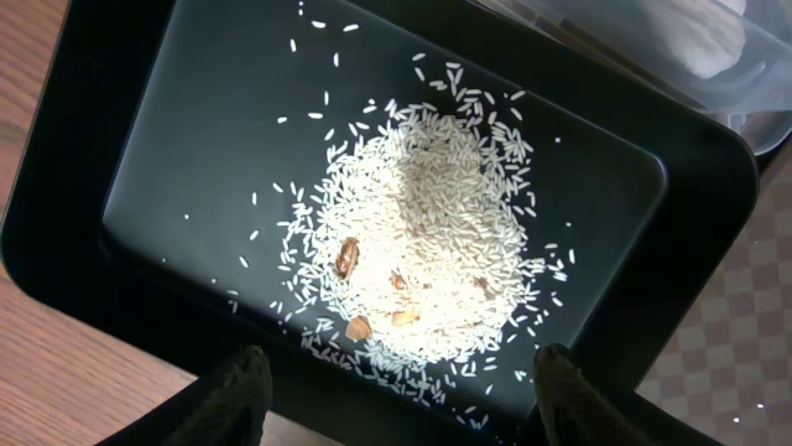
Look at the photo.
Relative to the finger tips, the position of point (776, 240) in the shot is higher.
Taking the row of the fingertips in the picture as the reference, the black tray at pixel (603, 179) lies above it.
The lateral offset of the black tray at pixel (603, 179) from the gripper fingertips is 3.9 in to the right.
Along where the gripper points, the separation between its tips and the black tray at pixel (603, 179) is 4.4 in.
